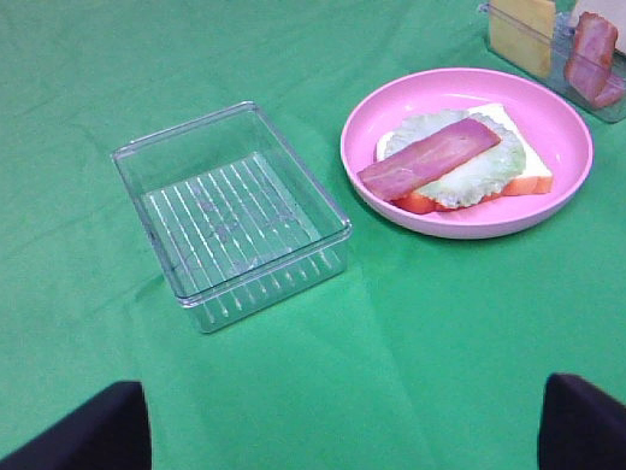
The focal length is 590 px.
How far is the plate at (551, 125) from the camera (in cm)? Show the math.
Physical span ≈ 20.8 cm
Edge pixels: (341, 153), (592, 153)
Apparent span = 592 − 341 = 251 px
Depth = focal length × physical span / apparent span = 590 × 20.8 / 251 = 48.9 cm
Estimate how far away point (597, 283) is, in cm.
44.2
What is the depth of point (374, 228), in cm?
49.3
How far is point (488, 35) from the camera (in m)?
0.675
